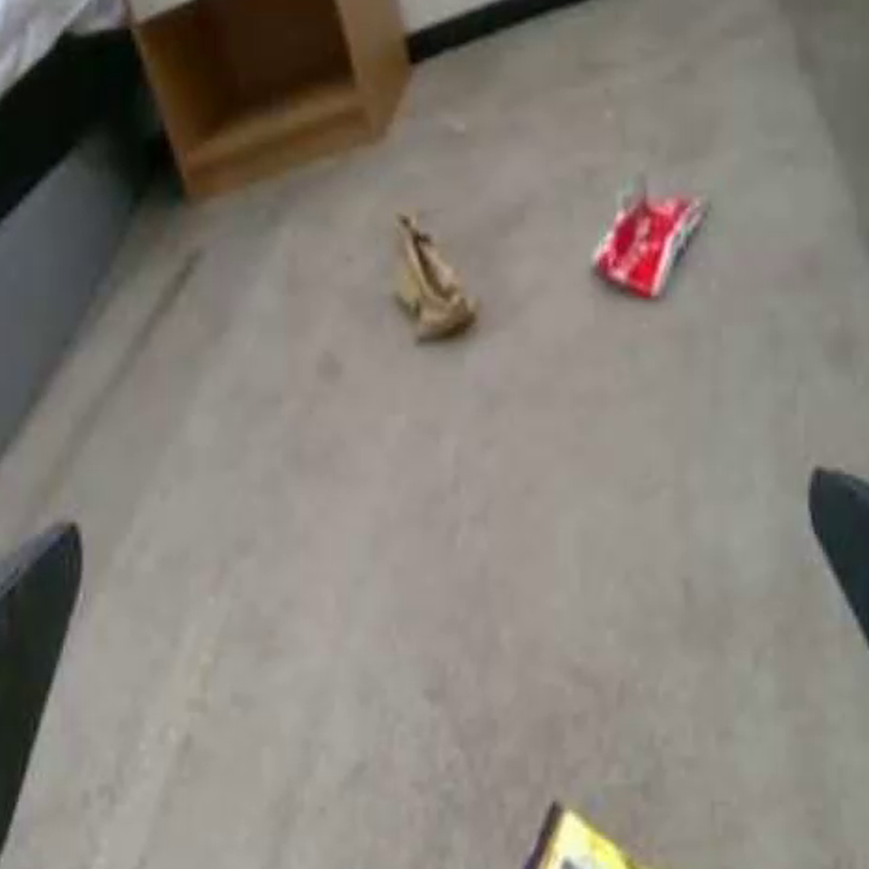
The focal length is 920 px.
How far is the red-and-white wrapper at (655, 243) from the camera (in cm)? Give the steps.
Real size ≈ 7.9 cm
Edge pixels: (612, 221), (680, 257)
Size in pixels = √((680 − 612)² + (257 − 221)²) = 77 px
Depth = focal length × real size ÷ size in pixels = 920 × 7.9 ÷ 77 = 94.4 cm
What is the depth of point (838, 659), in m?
0.592
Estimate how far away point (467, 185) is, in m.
1.357
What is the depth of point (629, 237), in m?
1.022
